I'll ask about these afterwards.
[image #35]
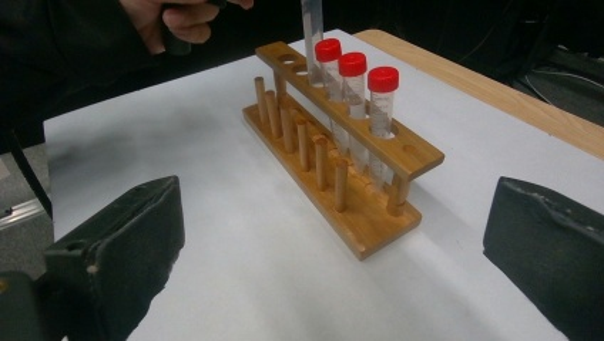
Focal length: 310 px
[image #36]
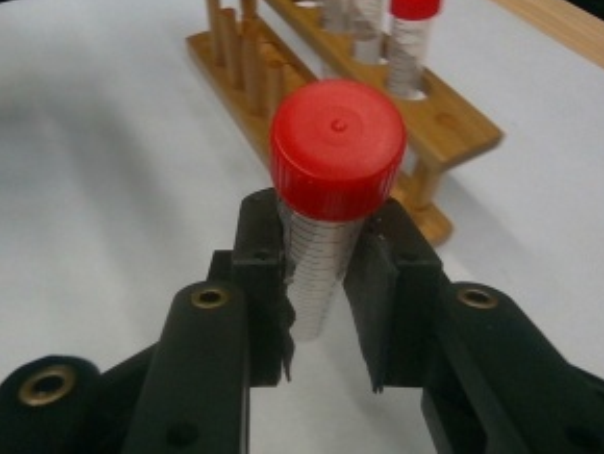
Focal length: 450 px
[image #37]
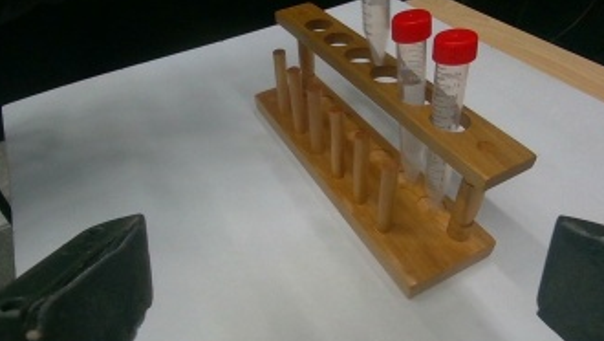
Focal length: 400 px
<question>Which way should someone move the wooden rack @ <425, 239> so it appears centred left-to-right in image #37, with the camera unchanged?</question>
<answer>left</answer>
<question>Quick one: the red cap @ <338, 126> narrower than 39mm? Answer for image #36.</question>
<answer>yes</answer>
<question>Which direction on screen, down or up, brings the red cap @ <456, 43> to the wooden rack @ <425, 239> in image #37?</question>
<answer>down</answer>
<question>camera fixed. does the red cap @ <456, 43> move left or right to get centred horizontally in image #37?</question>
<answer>left</answer>
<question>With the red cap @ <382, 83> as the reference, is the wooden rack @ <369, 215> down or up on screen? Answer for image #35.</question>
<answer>down</answer>
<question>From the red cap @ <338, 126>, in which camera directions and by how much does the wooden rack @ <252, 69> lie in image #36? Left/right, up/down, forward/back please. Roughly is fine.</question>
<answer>20mm to the left; 72mm up; 221mm forward</answer>
